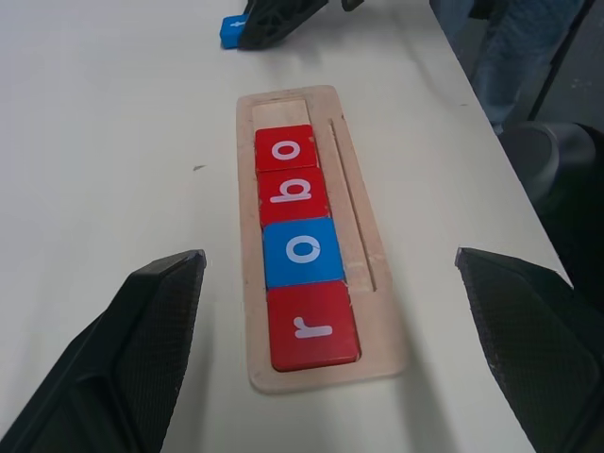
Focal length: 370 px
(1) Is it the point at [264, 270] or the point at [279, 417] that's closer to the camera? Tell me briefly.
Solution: the point at [279, 417]
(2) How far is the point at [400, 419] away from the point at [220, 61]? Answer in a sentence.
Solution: I get 8.8 inches.
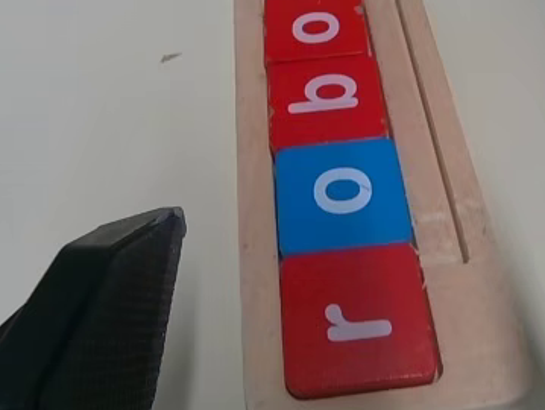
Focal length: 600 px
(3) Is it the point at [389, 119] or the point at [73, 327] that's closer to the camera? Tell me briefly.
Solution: the point at [73, 327]
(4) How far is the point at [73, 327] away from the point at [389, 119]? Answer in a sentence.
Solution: I get 3.9 inches.
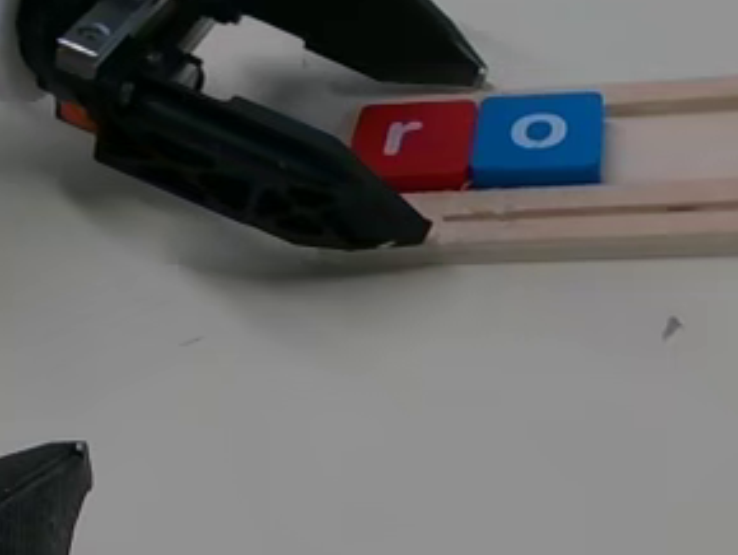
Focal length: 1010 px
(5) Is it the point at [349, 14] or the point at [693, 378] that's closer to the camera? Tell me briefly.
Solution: the point at [693, 378]
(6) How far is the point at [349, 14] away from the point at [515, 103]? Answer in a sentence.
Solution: I get 2.0 inches.
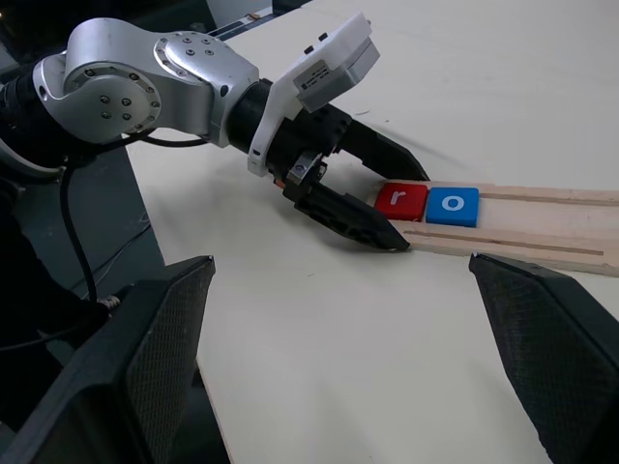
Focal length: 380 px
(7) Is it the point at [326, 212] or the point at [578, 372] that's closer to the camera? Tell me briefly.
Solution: the point at [578, 372]
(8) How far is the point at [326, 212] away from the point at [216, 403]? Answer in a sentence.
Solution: I get 4.8 inches.
